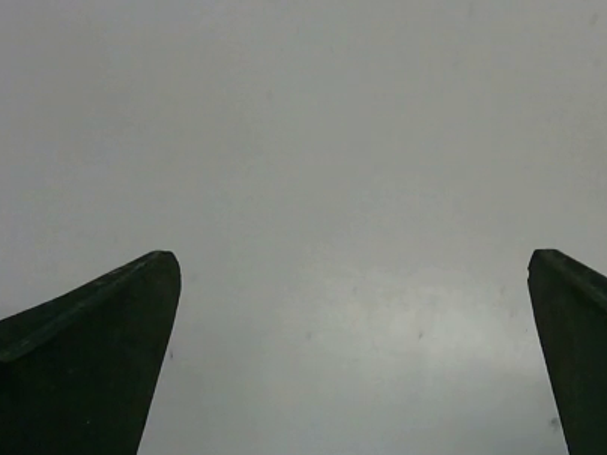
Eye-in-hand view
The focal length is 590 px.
What distance is point x=182, y=418 from the camera at? A rough figure will do.
Answer: 41 cm.
What distance is point x=516, y=311 from the camera at? A rough figure will do.
Answer: 46 cm.
What distance is point x=265, y=159 from the camera at? A rough figure will do.
Answer: 46 cm.
What distance is point x=442, y=11 from the camera at? A rough figure will do.
Answer: 50 cm.
